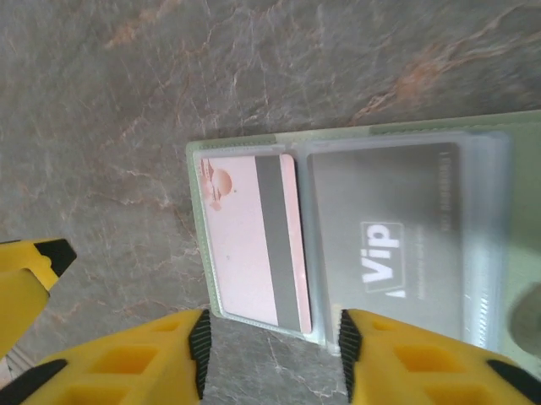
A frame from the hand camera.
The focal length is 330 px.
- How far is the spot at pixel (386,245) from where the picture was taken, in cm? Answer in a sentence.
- That's 12.4 cm.
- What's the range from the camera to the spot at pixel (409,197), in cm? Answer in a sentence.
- The camera is 11.8 cm from the spot at pixel (409,197).
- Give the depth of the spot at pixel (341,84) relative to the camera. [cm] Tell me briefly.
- Around 12.8 cm.
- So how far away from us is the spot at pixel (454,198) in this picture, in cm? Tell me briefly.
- Looks like 11.1 cm.
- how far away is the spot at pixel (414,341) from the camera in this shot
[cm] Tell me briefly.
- Depth: 7.1 cm.
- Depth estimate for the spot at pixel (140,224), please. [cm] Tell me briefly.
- 23.1 cm, roughly.
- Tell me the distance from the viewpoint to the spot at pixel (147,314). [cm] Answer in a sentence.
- It's 25.7 cm away.
